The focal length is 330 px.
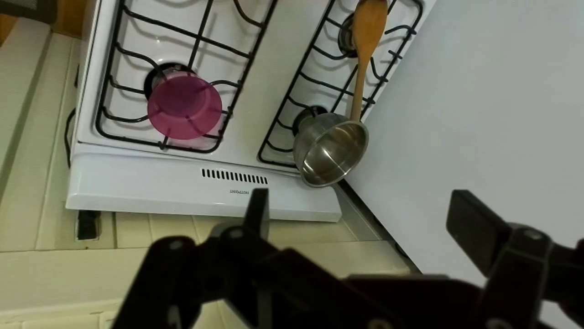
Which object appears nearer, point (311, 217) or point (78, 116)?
point (78, 116)

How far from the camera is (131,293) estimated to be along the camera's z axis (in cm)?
8.7

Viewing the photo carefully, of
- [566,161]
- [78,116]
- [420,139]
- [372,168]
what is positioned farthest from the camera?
[372,168]

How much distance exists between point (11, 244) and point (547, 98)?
2.835ft

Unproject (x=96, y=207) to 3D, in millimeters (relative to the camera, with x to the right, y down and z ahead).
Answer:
(-330, 69, 560)

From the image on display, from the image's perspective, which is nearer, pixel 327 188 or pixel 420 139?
pixel 420 139

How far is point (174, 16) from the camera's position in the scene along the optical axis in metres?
0.533

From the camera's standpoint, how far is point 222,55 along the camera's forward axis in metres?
0.606

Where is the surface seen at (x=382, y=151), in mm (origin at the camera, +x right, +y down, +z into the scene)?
(222, -36, 847)

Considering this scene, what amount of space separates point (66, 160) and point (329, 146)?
55.1cm

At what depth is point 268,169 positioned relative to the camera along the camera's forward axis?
31.70 inches

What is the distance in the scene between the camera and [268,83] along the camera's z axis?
671 mm

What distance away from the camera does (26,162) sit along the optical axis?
64.9 centimetres

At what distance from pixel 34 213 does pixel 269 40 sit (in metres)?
0.497

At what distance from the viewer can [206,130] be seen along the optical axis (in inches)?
23.52

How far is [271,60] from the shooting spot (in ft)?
2.115

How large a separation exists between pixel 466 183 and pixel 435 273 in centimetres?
20.5

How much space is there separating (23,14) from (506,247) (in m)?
1.392

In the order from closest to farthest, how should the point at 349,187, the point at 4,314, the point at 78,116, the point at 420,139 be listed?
1. the point at 4,314
2. the point at 78,116
3. the point at 420,139
4. the point at 349,187

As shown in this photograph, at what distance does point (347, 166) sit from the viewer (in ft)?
2.483

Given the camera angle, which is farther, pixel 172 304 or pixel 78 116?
pixel 78 116

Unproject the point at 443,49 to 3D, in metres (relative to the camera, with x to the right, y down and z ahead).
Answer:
(0.315, -0.246, 0.711)

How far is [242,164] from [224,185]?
83 mm
